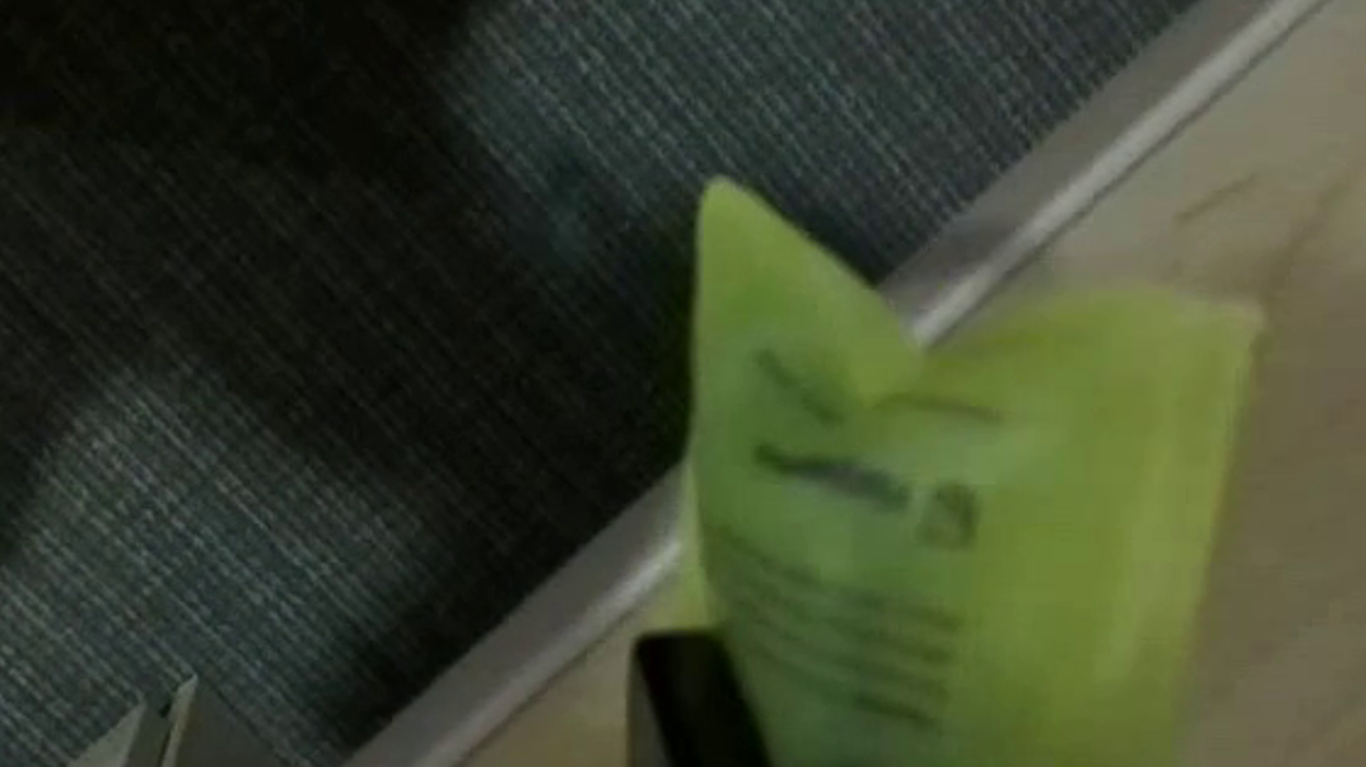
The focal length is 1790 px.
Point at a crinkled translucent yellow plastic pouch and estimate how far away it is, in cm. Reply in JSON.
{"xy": [950, 500], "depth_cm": 13.3}
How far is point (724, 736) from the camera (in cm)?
14.5
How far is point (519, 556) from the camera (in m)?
1.043
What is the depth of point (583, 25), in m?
0.972
